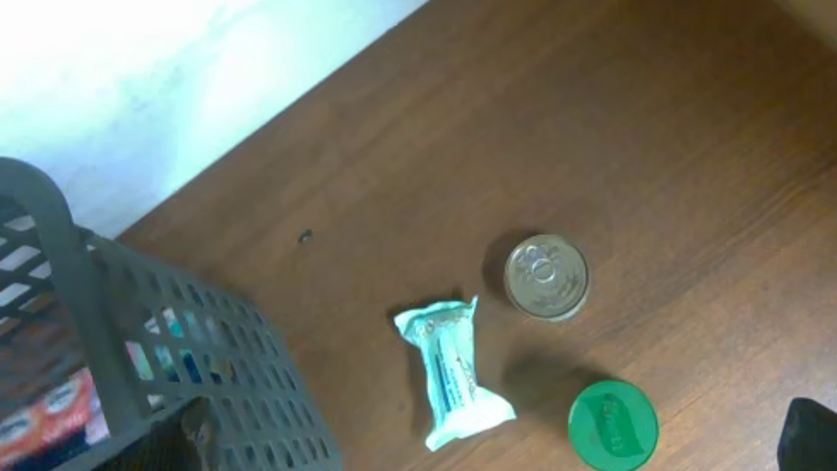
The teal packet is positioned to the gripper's left.
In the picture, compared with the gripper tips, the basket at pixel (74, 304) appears higher.
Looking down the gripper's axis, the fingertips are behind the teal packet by 279 millimeters.
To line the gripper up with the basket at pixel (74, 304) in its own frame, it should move 221 millimeters to the left and 84 millimeters down.
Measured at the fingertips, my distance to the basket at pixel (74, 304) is 289 millimeters.
